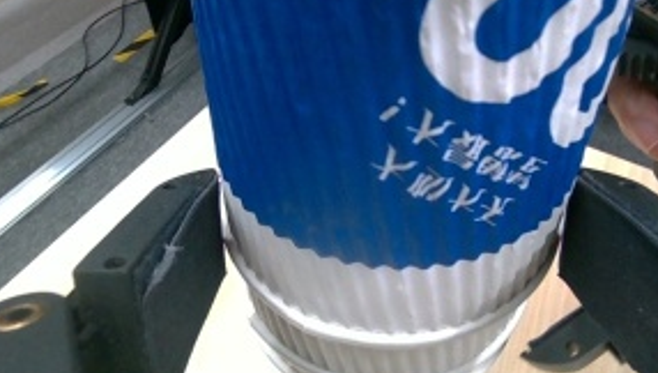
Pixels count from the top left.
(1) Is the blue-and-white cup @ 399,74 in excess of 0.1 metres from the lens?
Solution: no
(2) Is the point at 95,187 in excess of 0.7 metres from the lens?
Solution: yes
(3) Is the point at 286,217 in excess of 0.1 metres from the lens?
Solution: no
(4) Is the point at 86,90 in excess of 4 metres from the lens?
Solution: no
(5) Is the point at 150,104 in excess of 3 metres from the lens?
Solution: no
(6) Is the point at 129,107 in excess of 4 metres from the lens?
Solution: no
